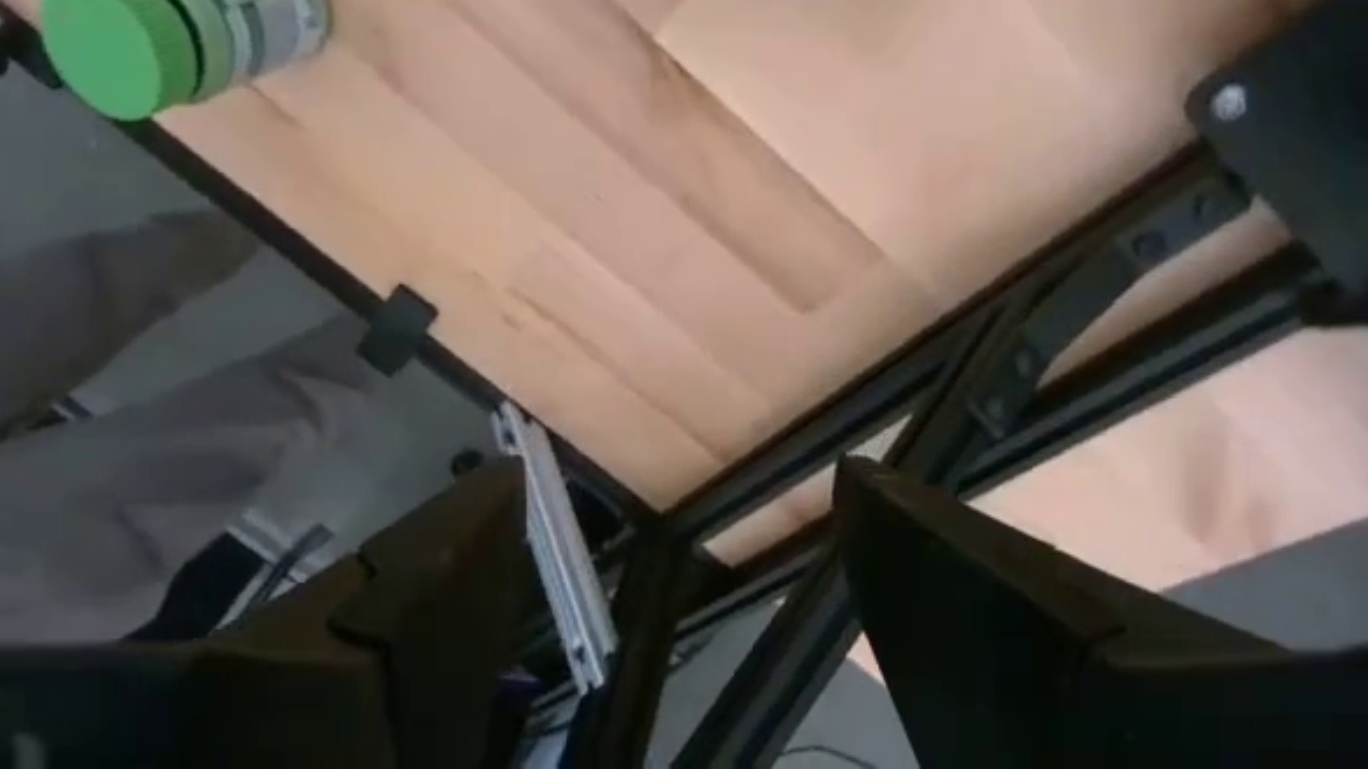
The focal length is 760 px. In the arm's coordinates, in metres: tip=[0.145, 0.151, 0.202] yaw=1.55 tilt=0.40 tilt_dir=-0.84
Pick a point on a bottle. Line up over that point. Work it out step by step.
Bottle: pixel (168, 26)
Going straight down, the gripper lands at: (818, 74)
Gap right in the picture ≈ -0.202 m
Gap up in the picture ≈ 0.023 m
Picture right, in the arm's axes = (cos(yaw), sin(yaw)) = (cos(1.55), sin(1.55)) = (0.021, 1.000)
Picture up, in the arm's axes = (-sin(yaw), cos(yaw)) = (-1.000, 0.021)
Move = gap right · picture right + gap up · picture up = -0.202 · (0.021, 1.000) + 0.023 · (-1.000, 0.021) = (-0.027, -0.202) m
Goal = tip + move = (0.145, 0.151) + (-0.027, -0.202) = (0.118, -0.051) m
Length of the move = √((-0.027)² + (-0.202)²) = 0.204 m
Lined up before the move (within 0.02 m)? 0.204 ≥ 0.02, so no
